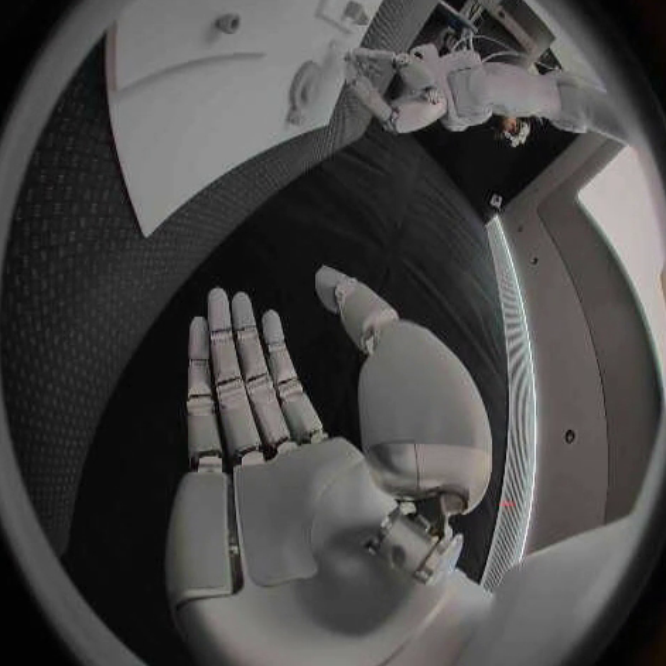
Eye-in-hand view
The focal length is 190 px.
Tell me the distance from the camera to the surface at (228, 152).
162 millimetres

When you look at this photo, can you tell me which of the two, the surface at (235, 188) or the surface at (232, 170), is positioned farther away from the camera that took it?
The surface at (235, 188)

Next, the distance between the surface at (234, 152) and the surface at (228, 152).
10 millimetres

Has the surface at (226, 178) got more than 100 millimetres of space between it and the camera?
Yes

